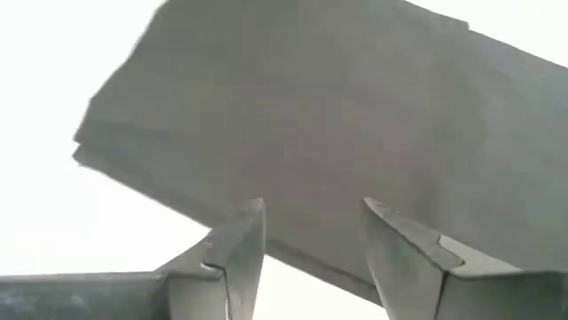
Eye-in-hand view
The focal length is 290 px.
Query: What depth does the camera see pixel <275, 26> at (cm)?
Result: Pixel <275, 26> lies at roughly 21.7 centimeters from the camera.
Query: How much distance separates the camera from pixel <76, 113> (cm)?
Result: The range from the camera to pixel <76, 113> is 17.0 centimeters.
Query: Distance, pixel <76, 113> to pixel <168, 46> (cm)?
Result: The 3D distance between pixel <76, 113> and pixel <168, 46> comes to 7.2 centimeters.
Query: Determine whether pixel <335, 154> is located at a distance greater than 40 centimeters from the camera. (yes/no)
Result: no
